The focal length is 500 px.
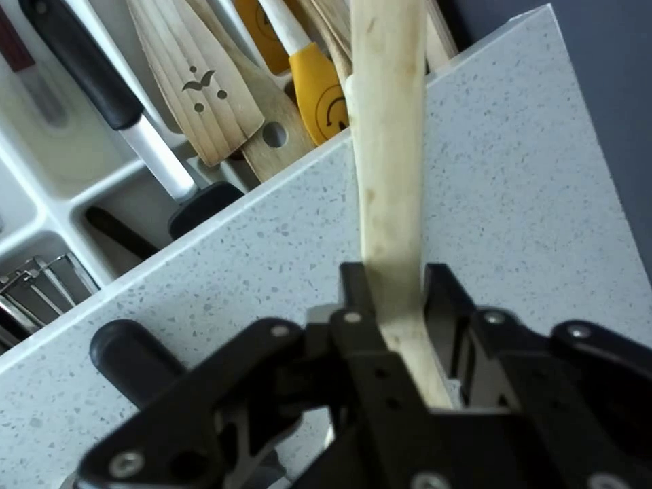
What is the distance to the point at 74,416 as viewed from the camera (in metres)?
0.246

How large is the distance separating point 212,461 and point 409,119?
108 mm

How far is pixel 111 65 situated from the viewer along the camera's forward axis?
348mm

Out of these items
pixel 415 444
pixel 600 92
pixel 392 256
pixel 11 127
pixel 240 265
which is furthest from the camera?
pixel 600 92

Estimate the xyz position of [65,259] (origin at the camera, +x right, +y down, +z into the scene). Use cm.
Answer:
(-19.1, 1.1, 35.7)

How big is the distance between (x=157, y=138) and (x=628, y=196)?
14.16 inches

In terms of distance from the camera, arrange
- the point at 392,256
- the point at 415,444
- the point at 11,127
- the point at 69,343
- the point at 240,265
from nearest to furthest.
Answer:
the point at 415,444, the point at 392,256, the point at 69,343, the point at 240,265, the point at 11,127

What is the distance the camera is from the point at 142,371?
0.239 m

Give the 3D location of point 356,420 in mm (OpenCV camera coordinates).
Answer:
(5, 32, 89)

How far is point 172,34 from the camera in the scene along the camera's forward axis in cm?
35.4

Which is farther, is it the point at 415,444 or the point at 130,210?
the point at 130,210

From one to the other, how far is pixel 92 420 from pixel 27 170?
0.573 feet

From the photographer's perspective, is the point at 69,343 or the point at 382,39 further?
the point at 69,343

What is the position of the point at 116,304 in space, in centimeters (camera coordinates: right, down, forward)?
(-10.7, 3.1, 24.9)

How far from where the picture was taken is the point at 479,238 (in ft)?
1.145

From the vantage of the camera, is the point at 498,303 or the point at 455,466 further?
the point at 498,303

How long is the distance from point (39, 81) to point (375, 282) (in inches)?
12.42

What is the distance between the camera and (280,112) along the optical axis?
0.383m

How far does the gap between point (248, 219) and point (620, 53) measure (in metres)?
0.271

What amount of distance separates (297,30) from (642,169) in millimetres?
275

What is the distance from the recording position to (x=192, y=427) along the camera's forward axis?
8.8 cm

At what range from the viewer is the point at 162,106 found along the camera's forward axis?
1.196 ft

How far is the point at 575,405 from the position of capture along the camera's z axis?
9.2cm
